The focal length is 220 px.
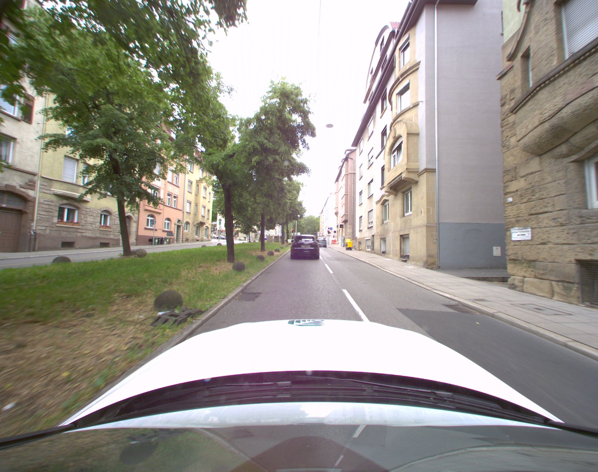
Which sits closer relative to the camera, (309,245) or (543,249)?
(543,249)

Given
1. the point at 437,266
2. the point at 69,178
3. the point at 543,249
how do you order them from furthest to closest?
the point at 69,178, the point at 437,266, the point at 543,249

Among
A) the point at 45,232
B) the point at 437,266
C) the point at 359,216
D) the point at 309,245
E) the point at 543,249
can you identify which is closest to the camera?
the point at 543,249

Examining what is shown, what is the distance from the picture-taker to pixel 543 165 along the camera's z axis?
6.11 metres

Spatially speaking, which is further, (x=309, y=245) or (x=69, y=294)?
(x=309, y=245)

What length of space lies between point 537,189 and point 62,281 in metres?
12.2

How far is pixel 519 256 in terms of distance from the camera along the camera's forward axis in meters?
6.72

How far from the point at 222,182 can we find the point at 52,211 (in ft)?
54.2

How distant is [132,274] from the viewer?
6.12m

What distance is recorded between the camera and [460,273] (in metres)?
10.4

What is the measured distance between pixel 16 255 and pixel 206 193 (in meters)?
27.6

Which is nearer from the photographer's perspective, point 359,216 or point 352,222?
point 359,216

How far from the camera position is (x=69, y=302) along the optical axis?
12.7 ft

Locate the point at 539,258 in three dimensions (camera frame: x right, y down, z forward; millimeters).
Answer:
(6500, 635, 6140)

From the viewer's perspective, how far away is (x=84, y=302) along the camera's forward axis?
3.92 meters

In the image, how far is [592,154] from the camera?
525cm

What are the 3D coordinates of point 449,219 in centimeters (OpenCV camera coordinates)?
(794, -81, 1217)

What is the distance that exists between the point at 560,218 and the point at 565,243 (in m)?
0.64

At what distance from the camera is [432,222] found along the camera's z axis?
12196 mm

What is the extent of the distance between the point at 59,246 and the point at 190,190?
20625 millimetres

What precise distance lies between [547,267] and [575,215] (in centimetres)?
146

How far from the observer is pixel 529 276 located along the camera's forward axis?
6.46m

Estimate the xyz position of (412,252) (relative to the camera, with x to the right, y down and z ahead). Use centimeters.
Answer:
(665, 107, 1357)
